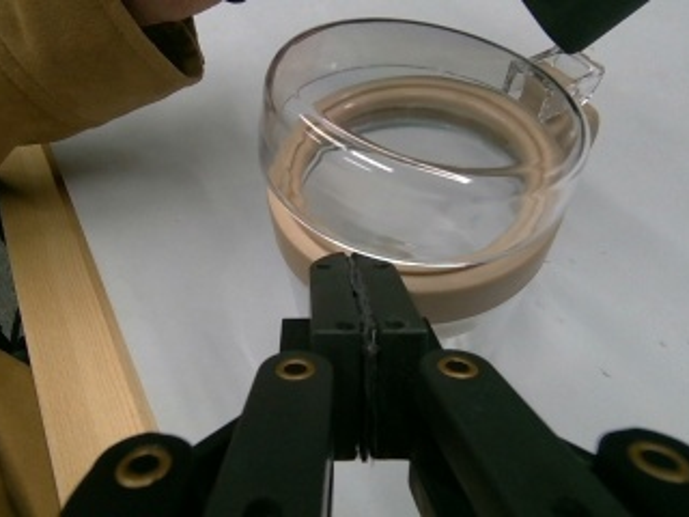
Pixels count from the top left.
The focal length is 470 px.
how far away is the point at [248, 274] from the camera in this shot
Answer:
Depth: 0.218 meters.
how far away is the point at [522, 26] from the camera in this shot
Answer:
Depth: 0.318 meters.
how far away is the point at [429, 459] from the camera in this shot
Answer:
Depth: 0.070 meters.
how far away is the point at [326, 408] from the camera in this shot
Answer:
Depth: 0.061 meters.
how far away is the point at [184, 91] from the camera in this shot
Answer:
Depth: 0.299 meters.
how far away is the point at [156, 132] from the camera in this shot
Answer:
Depth: 0.278 meters.
